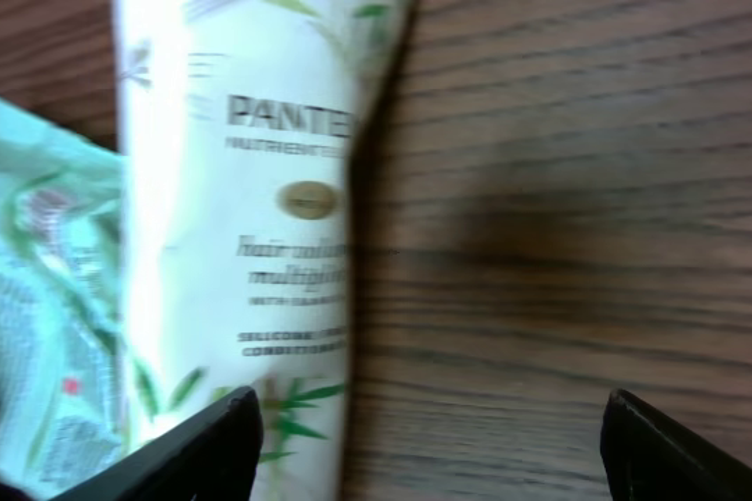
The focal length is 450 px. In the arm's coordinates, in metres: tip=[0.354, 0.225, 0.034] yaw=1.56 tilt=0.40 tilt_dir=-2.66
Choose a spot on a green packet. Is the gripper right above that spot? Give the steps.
Green packet: pixel (53, 174)
Going straight down, the gripper lands at: (456, 354)
Offset right in the image ≈ -0.114 m
Offset up in the image ≈ 0.053 m
Image right, in the arm's axes = (cos(yaw), sin(yaw)) = (cos(1.56), sin(1.56)) = (0.011, 1.000)
Image up, in the arm's axes = (-sin(yaw), cos(yaw)) = (-1.000, 0.011)
Move = offset right × image right + offset up × image up = -0.114 × (0.011, 1.000) + 0.053 × (-1.000, 0.011) = (-0.054, -0.113) m
New position = tip + move = (0.354, 0.225) + (-0.054, -0.113) = (0.300, 0.112) m
Distance to move = √((-0.054)² + (-0.113)²) = 0.125 m
Lined up (within 0.02 m)? 0.125 ≥ 0.02, so no
